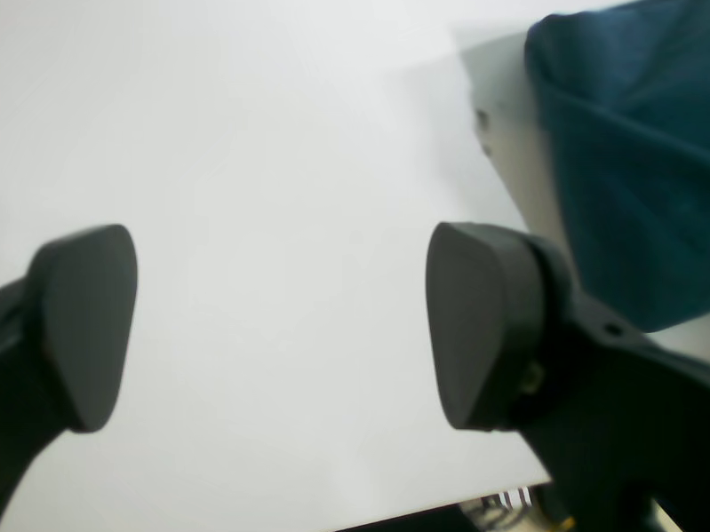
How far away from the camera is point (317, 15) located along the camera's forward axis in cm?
24.6

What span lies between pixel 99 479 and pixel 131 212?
0.140 meters

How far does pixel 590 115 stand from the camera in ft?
0.819

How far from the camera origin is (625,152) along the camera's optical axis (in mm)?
251

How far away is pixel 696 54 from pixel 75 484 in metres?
0.377

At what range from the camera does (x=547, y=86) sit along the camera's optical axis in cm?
25.3

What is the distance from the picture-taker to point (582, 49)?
0.253m

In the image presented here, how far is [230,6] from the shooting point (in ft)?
0.792

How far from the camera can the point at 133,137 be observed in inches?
9.30

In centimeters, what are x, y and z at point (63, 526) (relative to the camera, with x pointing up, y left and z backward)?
(-13.8, 15.3, -23.1)

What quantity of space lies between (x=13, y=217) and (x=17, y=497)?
148 mm

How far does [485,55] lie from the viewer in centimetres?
25.5

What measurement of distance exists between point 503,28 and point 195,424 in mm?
254

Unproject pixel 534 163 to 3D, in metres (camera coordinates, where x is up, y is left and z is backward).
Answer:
(0.051, -0.089, -0.258)

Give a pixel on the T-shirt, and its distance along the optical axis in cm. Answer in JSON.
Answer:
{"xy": [693, 163], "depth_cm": 24.9}
